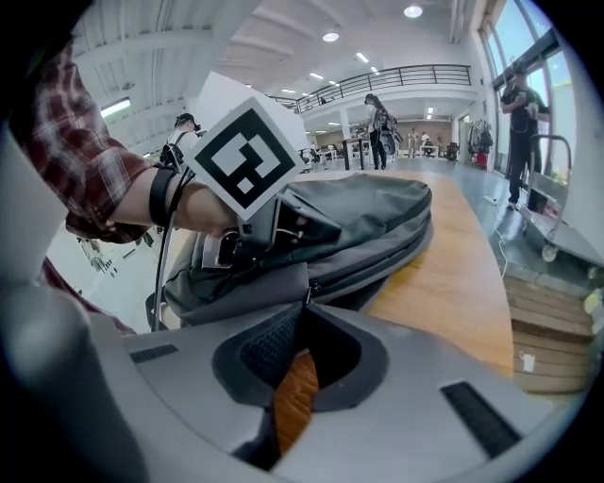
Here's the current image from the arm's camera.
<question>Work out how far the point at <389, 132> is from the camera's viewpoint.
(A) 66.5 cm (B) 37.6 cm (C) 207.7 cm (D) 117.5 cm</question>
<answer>(C) 207.7 cm</answer>
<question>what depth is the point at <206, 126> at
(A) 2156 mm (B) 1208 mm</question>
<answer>(A) 2156 mm</answer>
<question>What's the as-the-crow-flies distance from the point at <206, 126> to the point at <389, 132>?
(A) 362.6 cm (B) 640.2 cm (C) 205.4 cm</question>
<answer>(A) 362.6 cm</answer>
